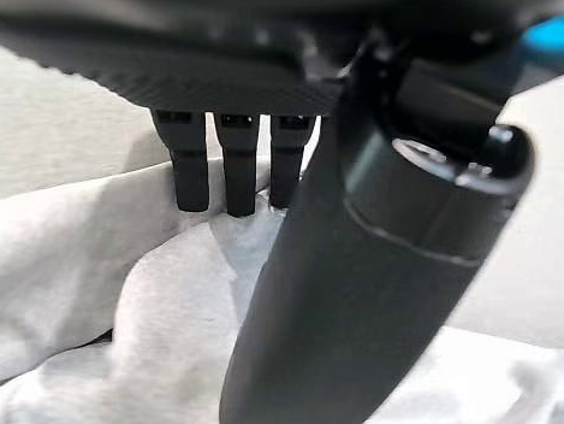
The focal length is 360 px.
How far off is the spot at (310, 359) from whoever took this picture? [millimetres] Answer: 73 millimeters
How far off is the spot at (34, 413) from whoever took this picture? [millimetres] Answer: 118 millimeters
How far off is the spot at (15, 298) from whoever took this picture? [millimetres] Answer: 124 millimeters
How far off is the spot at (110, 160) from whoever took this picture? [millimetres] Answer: 184 millimeters
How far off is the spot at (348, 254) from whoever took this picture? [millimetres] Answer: 62 millimeters
